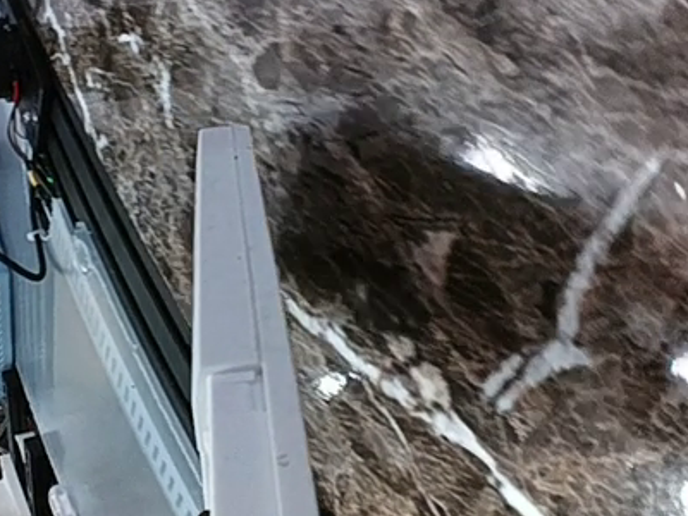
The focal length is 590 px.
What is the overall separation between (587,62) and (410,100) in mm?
48

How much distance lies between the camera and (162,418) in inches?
11.66

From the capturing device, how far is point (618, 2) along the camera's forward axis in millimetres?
97

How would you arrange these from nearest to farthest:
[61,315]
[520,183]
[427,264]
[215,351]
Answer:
1. [215,351]
2. [520,183]
3. [427,264]
4. [61,315]

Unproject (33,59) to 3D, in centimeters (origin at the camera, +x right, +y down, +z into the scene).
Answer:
(-23.5, -15.3, 38.9)

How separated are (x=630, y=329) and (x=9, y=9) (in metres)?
0.537

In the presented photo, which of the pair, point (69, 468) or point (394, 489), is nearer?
point (394, 489)

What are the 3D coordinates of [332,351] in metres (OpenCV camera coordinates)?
(-0.003, 0.029, 0.182)

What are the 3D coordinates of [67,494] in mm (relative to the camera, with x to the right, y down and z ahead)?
(-309, 277, 588)

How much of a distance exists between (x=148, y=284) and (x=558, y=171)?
0.741 feet

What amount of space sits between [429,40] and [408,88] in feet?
0.044

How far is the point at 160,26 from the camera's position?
0.234 metres

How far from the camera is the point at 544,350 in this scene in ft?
0.410

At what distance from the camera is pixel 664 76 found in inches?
3.71

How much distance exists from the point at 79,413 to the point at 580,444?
43.9 cm

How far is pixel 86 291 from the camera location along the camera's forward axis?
368 mm

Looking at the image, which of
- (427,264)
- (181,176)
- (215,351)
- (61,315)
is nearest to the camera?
(215,351)

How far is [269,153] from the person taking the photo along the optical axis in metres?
0.190

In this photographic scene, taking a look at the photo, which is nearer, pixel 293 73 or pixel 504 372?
pixel 504 372

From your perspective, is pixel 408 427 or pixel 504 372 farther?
pixel 408 427

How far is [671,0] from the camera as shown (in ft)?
0.294

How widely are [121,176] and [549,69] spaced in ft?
0.800

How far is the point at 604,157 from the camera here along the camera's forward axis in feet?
0.352
